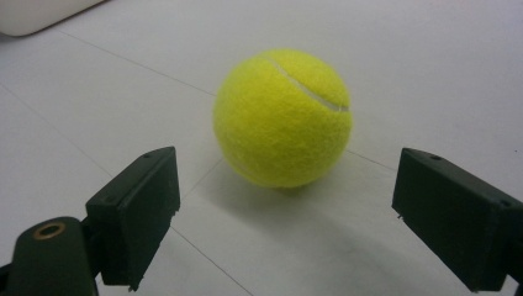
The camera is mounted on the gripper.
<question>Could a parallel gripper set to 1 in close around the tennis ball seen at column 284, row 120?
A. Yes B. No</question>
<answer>B. No</answer>
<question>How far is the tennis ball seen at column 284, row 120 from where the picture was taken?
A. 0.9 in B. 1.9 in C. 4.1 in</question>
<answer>C. 4.1 in</answer>
